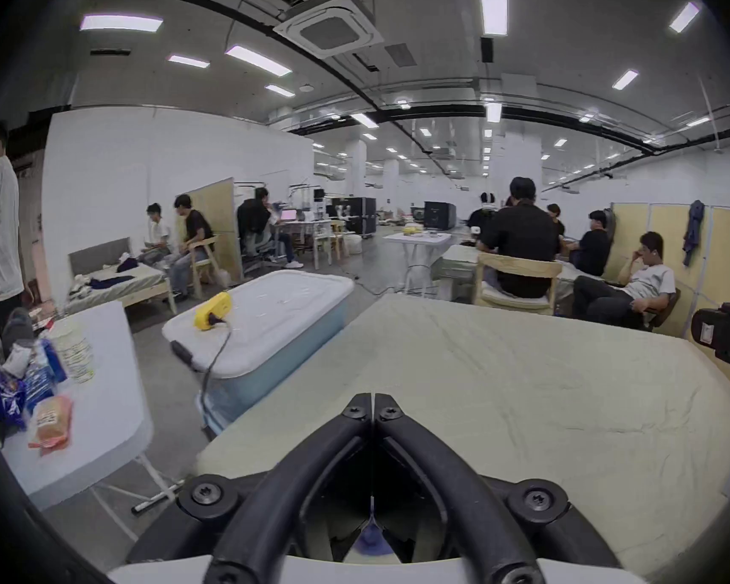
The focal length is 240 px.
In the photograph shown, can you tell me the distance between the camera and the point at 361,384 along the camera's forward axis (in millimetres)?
604

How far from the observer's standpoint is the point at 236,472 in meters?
0.34

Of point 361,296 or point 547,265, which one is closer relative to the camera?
point 547,265

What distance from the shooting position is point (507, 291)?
1334 mm

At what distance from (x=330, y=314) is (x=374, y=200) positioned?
6994 millimetres

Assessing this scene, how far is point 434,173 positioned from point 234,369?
26.850 ft

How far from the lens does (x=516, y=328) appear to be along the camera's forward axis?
33.69 inches

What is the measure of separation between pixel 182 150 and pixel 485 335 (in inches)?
199.62

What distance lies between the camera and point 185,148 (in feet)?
10.04

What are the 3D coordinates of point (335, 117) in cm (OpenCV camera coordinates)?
(-96.5, -528.7, 606.1)

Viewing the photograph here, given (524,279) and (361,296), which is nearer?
(524,279)

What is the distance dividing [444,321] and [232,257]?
2818 millimetres

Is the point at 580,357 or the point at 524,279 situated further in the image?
the point at 524,279

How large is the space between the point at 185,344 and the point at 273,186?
187.89 inches

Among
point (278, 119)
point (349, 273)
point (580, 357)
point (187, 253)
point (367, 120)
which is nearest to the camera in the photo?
point (580, 357)

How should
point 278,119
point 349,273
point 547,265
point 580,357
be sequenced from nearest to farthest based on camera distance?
point 580,357 → point 547,265 → point 349,273 → point 278,119

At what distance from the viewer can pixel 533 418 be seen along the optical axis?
43.6 cm

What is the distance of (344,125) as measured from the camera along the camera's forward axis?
237.78 inches

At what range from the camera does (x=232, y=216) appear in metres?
2.63

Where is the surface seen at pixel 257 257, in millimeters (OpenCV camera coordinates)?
(-1646, -523, 3445)

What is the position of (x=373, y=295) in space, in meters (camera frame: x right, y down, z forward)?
(0.095, 0.035, 2.658)

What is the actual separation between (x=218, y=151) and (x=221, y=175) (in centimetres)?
50.6

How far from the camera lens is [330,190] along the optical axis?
24.487 ft
